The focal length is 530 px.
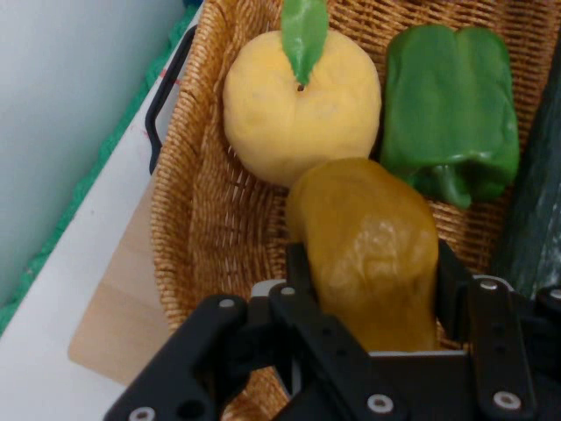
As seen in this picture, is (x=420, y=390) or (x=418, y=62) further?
(x=418, y=62)

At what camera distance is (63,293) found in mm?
329

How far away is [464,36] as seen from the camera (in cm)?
26.3

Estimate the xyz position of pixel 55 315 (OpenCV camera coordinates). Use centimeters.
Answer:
(-13.7, 6.4, 32.4)

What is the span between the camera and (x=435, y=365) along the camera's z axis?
0.118 meters

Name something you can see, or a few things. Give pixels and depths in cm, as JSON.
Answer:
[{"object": "green leaf", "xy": [304, 39], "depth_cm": 25.3}, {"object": "green bell pepper", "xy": [451, 102], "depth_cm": 24.9}, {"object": "long dark cucumber", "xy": [539, 219], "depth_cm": 24.8}, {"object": "wicker basket", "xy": [197, 219], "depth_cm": 27.2}]

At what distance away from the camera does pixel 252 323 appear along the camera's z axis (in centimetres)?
14.1

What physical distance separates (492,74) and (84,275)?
0.257 meters

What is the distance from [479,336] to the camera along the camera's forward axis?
0.120 metres

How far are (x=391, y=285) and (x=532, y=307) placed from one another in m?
0.040

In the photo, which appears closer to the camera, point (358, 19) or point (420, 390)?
point (420, 390)

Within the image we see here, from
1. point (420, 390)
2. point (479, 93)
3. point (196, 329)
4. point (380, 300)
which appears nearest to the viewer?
point (420, 390)

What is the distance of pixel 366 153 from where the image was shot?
0.854 feet

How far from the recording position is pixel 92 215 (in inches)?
13.51

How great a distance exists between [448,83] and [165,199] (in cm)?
14.4

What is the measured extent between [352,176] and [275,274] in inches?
4.54

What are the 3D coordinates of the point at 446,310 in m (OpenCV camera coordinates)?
(0.051, 0.031, 0.166)

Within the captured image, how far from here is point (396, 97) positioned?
0.256m
